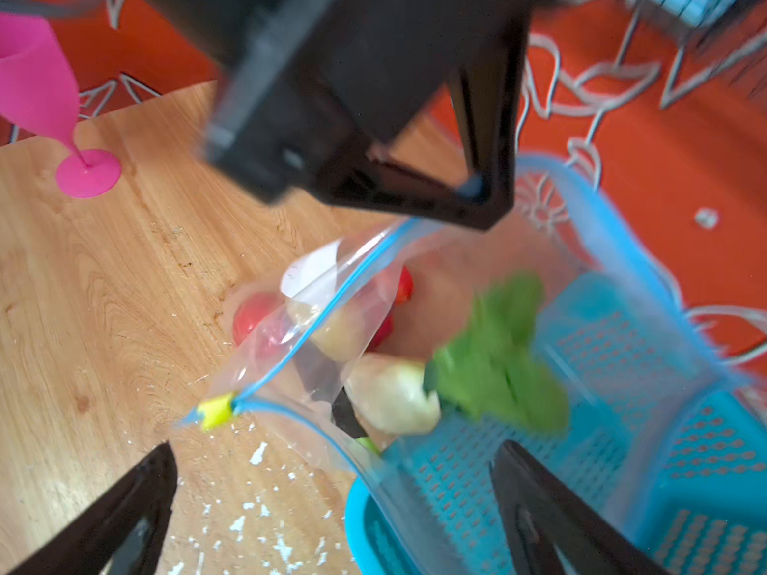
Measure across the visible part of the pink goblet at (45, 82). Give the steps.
True size ≈ 8.1 cm
Endpoints: (5, 119), (69, 62)
Size in the image = sqrt((69 - 5)^2 + (119 - 62)^2) = 86 px
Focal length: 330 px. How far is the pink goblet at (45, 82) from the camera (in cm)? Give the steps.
Distance = focal length * true size / size in the image = 330 * 8.1 / 86 = 31.1 cm
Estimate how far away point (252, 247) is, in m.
0.421
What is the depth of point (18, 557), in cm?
26.9
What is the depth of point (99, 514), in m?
0.068
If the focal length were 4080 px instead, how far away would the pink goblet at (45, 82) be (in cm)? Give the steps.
Distance = focal length * true size / size in the image = 4080 * 8.1 / 86 = 384.3 cm
